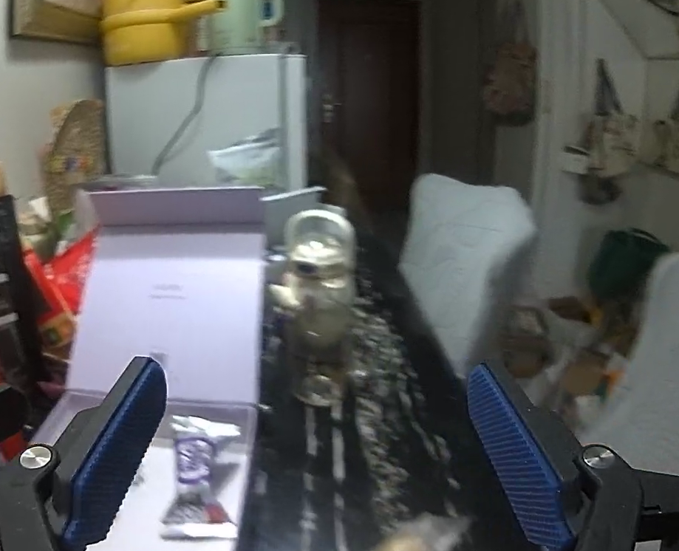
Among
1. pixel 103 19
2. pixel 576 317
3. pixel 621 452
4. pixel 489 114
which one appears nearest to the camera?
pixel 621 452

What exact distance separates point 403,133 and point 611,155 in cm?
238.4

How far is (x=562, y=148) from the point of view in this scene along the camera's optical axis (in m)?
1.824

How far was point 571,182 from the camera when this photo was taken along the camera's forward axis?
1.889 meters

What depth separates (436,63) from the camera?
11.515 feet

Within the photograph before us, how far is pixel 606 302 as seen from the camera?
1929 mm

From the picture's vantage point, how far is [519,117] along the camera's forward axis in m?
2.130

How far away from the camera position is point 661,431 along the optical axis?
1.473 feet

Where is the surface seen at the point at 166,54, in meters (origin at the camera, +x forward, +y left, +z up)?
(0.972, 0.427, 0.544)

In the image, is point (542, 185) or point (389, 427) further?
point (542, 185)

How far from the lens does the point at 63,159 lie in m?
0.667

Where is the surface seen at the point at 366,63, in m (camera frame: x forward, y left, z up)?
(3.676, -0.255, 1.852)

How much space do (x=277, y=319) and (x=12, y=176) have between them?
601 millimetres

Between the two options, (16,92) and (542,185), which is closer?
(16,92)

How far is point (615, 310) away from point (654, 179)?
0.713m

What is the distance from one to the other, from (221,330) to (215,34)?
86.4 centimetres

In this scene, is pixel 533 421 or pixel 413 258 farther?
pixel 413 258

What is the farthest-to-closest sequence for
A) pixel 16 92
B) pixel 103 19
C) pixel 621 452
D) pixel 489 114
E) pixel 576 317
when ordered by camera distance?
1. pixel 489 114
2. pixel 576 317
3. pixel 103 19
4. pixel 16 92
5. pixel 621 452

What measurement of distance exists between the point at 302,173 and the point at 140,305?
0.713 meters

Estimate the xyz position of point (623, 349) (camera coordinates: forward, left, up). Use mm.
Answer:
(1592, -1163, -326)

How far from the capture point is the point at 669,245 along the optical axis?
178.7 centimetres

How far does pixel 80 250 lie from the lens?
0.624 meters

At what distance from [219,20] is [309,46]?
2883 mm
